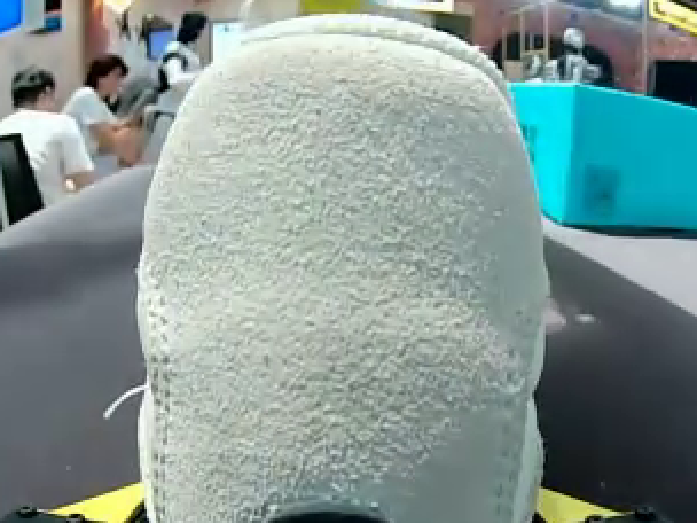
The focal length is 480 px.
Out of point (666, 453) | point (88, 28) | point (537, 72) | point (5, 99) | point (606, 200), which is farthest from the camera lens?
point (537, 72)

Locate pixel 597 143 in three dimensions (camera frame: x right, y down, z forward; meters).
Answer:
(0.239, -0.119, 0.414)

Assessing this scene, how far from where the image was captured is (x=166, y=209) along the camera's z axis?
2.59 inches

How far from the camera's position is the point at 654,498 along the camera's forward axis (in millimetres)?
124

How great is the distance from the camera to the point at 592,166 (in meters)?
0.42

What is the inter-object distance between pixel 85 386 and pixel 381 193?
7.47 inches

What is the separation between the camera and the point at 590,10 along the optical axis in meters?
5.26

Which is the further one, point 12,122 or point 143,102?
point 143,102

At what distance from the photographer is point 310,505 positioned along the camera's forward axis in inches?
2.26

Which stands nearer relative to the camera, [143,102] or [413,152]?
[413,152]

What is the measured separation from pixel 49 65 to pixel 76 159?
2812 millimetres

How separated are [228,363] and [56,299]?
0.967 ft

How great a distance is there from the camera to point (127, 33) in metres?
4.17

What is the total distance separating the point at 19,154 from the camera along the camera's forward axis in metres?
1.27

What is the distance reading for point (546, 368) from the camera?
0.680ft

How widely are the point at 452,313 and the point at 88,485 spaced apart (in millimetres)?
143

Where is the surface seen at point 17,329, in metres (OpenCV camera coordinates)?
(-0.205, 0.037, 0.247)

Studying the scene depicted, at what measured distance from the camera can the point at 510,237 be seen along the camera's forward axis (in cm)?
6.7

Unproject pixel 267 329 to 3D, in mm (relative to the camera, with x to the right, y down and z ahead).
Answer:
(-11, 9, 62)

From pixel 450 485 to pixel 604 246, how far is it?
39.1 cm

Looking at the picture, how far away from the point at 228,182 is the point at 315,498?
0.144 feet

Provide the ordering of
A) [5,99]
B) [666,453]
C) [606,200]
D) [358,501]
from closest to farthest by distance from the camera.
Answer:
[358,501]
[666,453]
[606,200]
[5,99]

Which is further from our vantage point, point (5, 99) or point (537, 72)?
point (537, 72)
